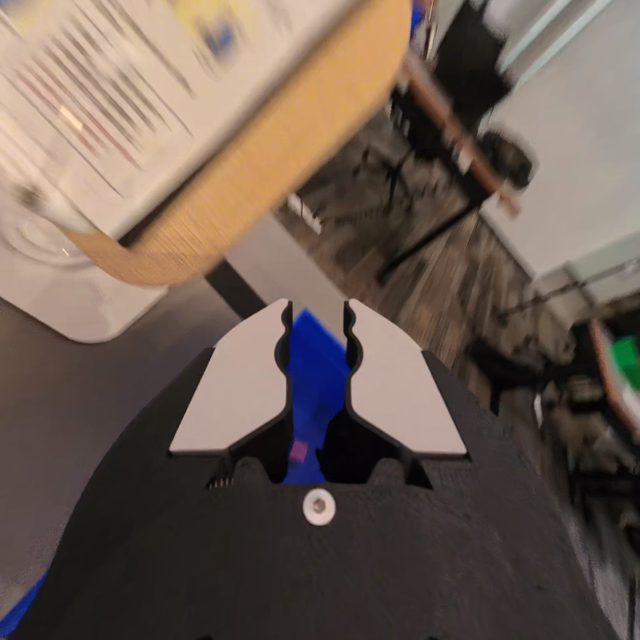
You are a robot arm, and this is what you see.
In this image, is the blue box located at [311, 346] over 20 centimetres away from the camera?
yes
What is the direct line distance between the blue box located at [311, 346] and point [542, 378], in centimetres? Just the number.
223
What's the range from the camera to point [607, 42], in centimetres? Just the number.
252
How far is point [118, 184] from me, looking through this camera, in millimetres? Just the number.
149
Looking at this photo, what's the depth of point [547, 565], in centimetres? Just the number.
5
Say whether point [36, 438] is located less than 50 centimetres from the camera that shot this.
yes
